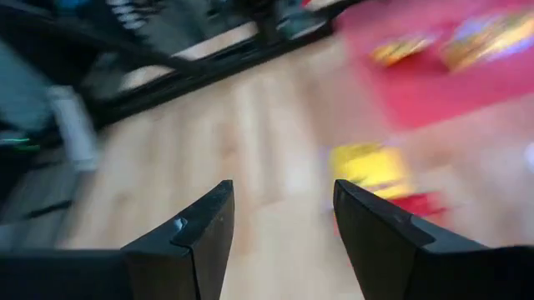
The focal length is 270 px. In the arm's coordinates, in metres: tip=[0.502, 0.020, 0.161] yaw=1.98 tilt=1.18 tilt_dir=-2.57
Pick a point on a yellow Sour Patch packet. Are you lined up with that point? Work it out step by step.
Yellow Sour Patch packet: pixel (365, 163)
Going straight down, the gripper lands: below the picture
Gap right in the picture ≈ 0.043 m
Gap up in the picture ≈ 0.114 m
Picture right, in the arm's axes = (cos(yaw), sin(yaw)) = (cos(1.98), sin(1.98)) = (-0.398, 0.917)
Picture up, in the arm's axes = (-sin(yaw), cos(yaw)) = (-0.917, -0.398)
Move = gap right × picture right + gap up × picture up = 0.043 × (-0.398, 0.917) + 0.114 × (-0.917, -0.398) = (-0.122, -0.006) m
New position = tip + move = (0.502, 0.020) + (-0.122, -0.006) = (0.380, 0.014) m
Distance to move = √((-0.122)² + (-0.006)²) = 0.122 m
Lined up (within 0.02 m)? 0.122 ≥ 0.02, so no
